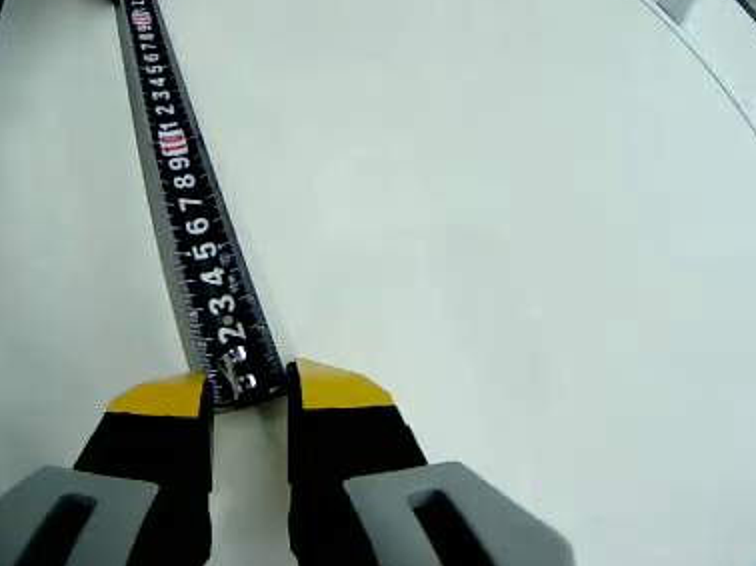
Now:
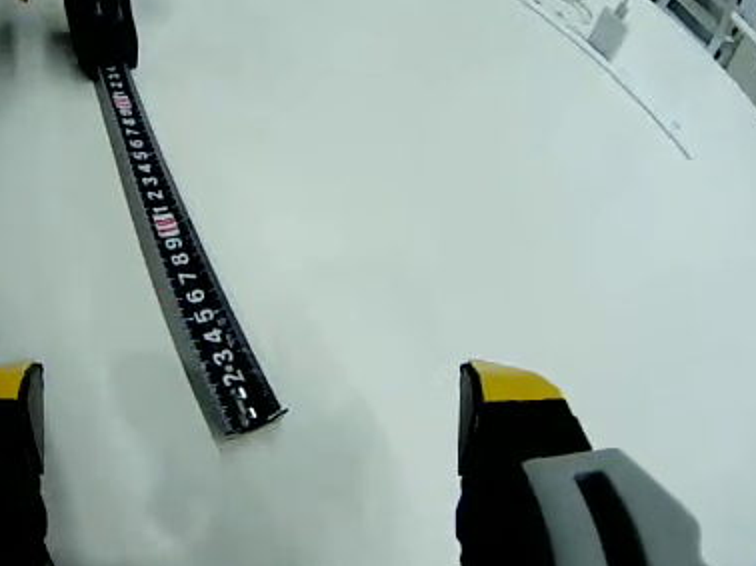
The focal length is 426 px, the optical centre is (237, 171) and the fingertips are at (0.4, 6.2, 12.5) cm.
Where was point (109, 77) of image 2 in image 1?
out of view
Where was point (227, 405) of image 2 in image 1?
[218, 368]
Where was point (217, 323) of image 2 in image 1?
[219, 260]
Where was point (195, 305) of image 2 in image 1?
[195, 237]
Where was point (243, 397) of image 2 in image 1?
[241, 358]
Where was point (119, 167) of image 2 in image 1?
[128, 85]
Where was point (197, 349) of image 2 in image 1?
[190, 291]
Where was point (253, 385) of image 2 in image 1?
[255, 344]
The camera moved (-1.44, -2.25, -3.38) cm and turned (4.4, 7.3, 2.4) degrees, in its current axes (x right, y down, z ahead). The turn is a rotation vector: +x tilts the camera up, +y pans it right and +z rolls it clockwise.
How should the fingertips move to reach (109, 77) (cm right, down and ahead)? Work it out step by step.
Same point in image 1: out of view, so can't triangulate
Depth by eye ≈ 27.7 cm
Right of the camera ≈ -8.8 cm
Down from the camera ≈ -6.4 cm
From the fingertips = (right, down, depth) − fingertips = (-8.8, -6.4, 27.7) − (0.4, 6.2, 12.5) = (-9.2, -12.6, 15.2) cm
Between the fingers? no
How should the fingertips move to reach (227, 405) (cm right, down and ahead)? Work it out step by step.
Same point in image 1: (218, 368)
Lens distortion: significant, but it mostly cancels in the depth
Corrected for the turn = (218, 368) rotated by (-4.4, -7.3, -2.4) degrees = (171, 414)
Parallax in x = 171 − 227 = -56 px
Pixels from centre = 171 − 237 = -66 px
Depth = (focal length × move right − pixels from centre × move ahead) ÷ parallax = (426 × (-1.44) − (-66) × (-3.38)) ÷ (-56) = (-613.44 − 223.08) ÷ (-56) = -836.52 ÷ (-56) = 14.9 cm
Right of the camera ≈ -0.4 cm
Down from the camera ≈ 9.2 cm
From the fingertips = (right, down, depth) − fingertips = (-0.4, 9.2, 14.9) − (0.4, 6.2, 12.5) = (-0.8, 3.0, 2.4) cm
Between the fingers? no
